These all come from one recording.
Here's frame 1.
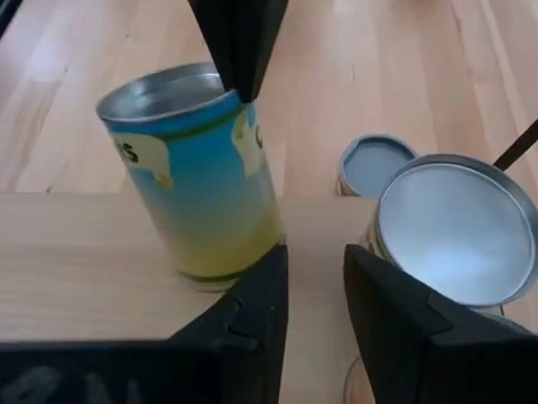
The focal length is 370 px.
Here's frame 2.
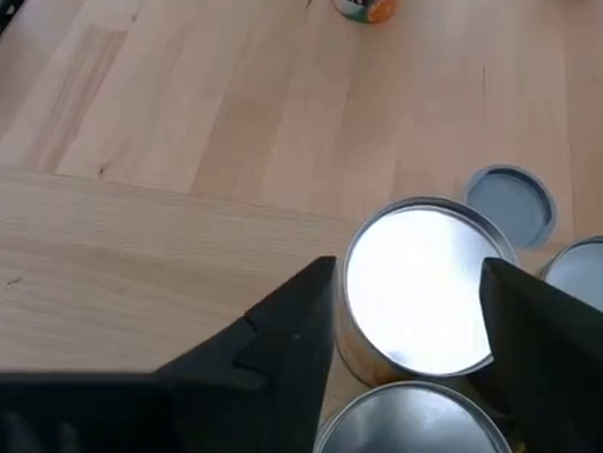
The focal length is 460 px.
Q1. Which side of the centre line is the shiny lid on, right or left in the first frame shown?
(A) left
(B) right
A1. B

